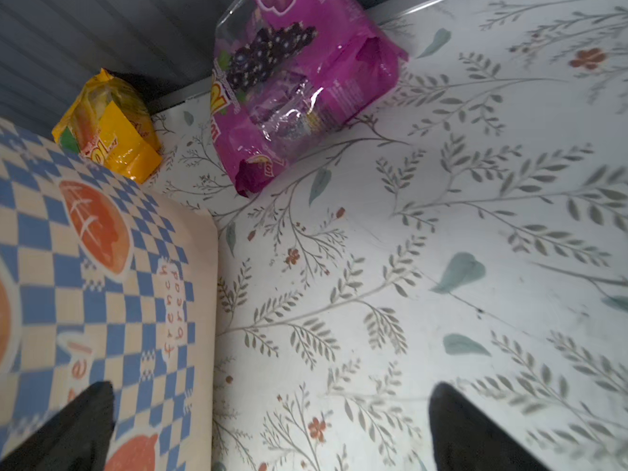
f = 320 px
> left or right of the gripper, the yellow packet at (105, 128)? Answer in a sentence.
To bring the tool in line with the yellow packet at (105, 128), nudge it left.
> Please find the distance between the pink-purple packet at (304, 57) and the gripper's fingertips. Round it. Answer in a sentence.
The gap from the gripper tips to the pink-purple packet at (304, 57) is around 21 cm.
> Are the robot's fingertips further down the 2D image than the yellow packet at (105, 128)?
Yes.
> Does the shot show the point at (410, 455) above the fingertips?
No.
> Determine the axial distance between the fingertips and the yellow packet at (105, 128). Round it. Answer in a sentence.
Depth-wise, along the approach, the yellow packet at (105, 128) lies in front of the fingers by 35 cm.
